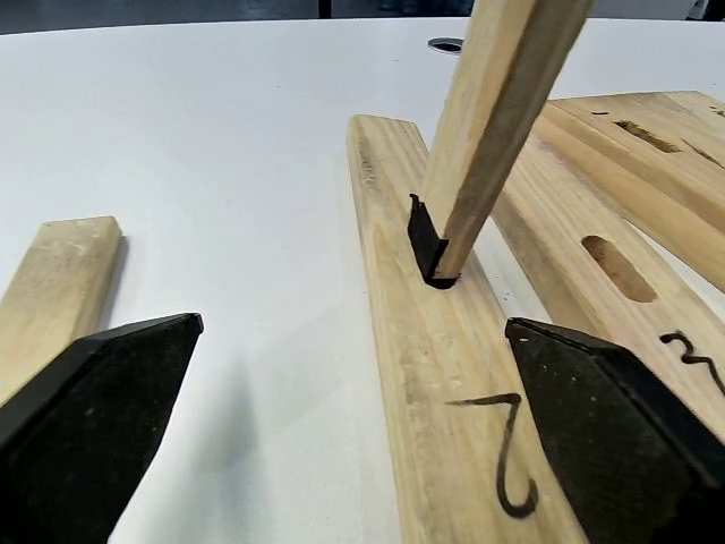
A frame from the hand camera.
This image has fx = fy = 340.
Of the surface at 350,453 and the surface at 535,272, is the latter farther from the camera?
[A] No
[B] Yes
B
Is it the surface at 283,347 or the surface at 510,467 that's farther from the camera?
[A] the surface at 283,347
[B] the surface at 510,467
A
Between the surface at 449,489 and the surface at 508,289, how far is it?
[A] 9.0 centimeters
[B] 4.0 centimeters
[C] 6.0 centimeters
A
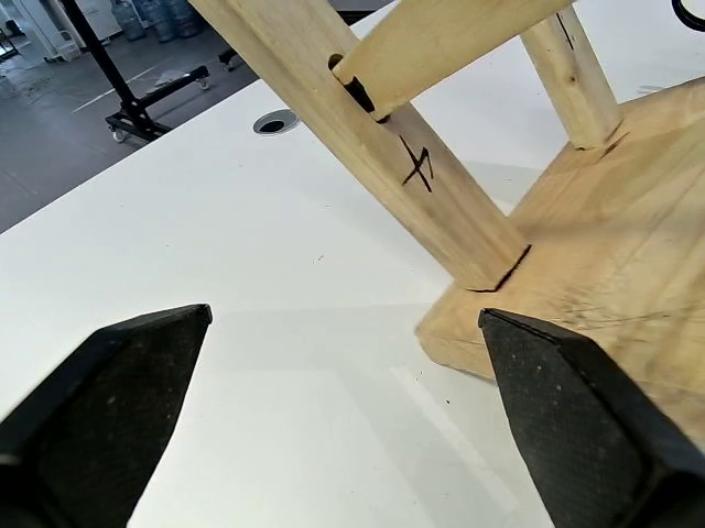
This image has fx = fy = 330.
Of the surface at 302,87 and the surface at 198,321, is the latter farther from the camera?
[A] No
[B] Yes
A
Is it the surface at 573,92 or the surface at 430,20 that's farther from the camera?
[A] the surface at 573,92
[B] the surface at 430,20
A
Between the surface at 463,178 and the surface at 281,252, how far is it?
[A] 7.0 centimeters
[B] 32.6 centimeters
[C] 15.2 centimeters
C
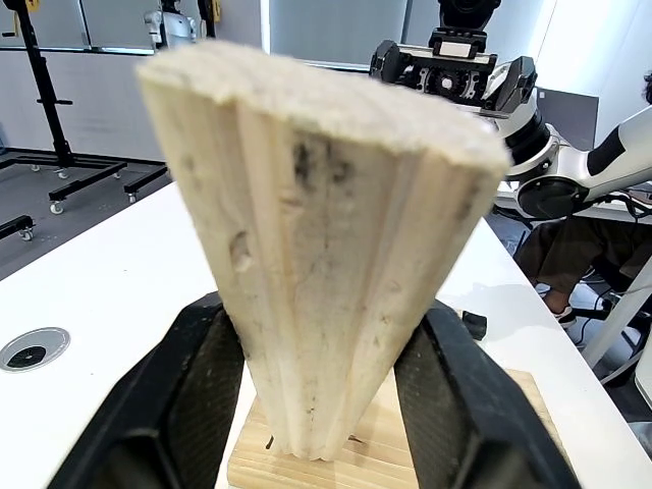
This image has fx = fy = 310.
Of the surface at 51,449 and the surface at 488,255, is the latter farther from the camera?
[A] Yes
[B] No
A
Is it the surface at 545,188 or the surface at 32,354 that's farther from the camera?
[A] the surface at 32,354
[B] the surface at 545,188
B
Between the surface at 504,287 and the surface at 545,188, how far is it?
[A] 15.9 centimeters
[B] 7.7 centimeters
A
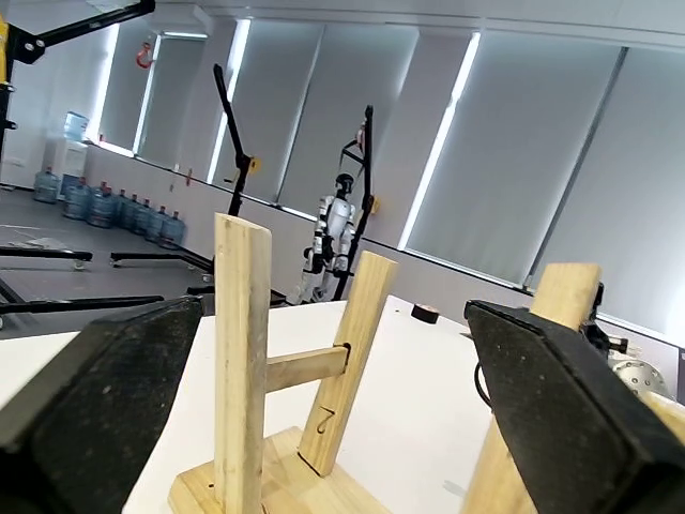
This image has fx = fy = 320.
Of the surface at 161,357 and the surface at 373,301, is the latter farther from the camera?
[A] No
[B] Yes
B
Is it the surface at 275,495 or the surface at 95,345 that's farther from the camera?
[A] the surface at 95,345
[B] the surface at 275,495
B
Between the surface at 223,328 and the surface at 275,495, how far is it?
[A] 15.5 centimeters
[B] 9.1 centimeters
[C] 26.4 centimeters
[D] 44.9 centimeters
A
